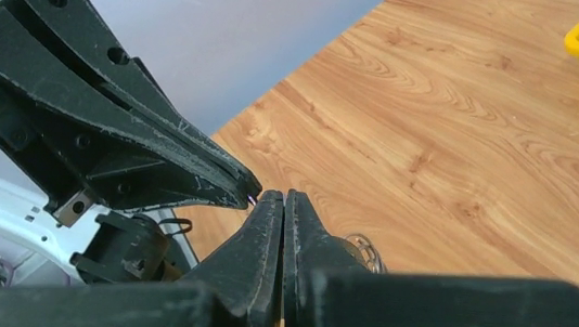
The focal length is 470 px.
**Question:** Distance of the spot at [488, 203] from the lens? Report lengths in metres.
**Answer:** 0.479 m.

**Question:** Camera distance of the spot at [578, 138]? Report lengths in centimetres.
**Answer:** 48.0 cm.

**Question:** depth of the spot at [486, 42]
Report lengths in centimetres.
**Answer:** 62.8 cm.

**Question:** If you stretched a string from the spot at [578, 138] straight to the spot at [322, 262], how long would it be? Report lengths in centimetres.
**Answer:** 49.1 cm.

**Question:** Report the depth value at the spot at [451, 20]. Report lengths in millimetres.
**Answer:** 693 mm.

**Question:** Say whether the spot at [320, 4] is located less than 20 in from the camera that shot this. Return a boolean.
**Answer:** False

